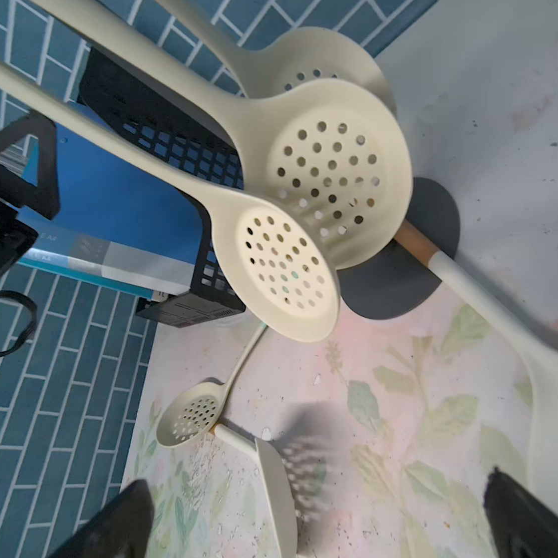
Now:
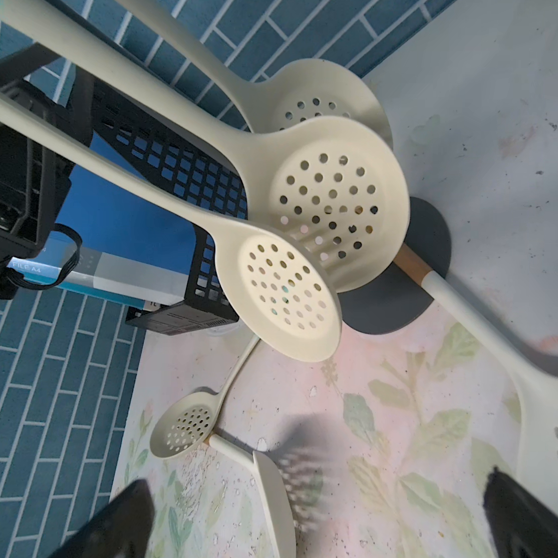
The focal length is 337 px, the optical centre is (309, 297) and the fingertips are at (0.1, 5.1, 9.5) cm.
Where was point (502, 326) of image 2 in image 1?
[513, 306]
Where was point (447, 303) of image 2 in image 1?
[455, 284]
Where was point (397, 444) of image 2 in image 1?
[402, 432]
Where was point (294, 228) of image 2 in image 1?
[293, 202]
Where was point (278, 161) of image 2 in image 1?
[274, 130]
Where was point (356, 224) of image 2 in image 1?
[356, 197]
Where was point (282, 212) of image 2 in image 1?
[280, 185]
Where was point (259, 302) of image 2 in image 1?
[258, 282]
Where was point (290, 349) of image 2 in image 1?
[290, 329]
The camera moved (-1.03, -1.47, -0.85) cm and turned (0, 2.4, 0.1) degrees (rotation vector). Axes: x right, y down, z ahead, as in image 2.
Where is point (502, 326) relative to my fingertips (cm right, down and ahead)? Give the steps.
In image 1: (513, 306)
Lens distortion: small, but non-square pixels can throw off triangulation
Depth ≈ 25.7 cm
Right of the camera ≈ 14.7 cm
Down from the camera ≈ 2.0 cm
Offset = (right, down, depth) - fingertips = (14.7, 2.0, 25.7) - (0.1, 5.1, 9.5) = (14.6, -3.1, 16.2) cm
Between the fingers? no
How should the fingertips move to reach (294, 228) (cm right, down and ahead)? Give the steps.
In image 1: (293, 202)
Lens distortion: small
Corrected for the turn = (293, 202) rotated by (0, -2.4, -0.1) degrees = (279, 202)
Parallax in y = 202 - 228 = -26 px
Pixels from centre = 202 - 297 = -95 px
Depth = (focal length * move down - pixels from centre * move ahead) / parallax = (337 * (-1.47) - (-95) * (-0.85)) / (-26) = (-495.39 - 80.75) / (-26) = -576.14 / (-26) = 22.2 cm
Right of the camera ≈ -1.0 cm
Down from the camera ≈ -4.2 cm
Offset = (right, down, depth) - fingertips = (-1.0, -4.2, 22.2) - (0.1, 5.1, 9.5) = (-1.1, -9.3, 12.7) cm
Between the fingers? no
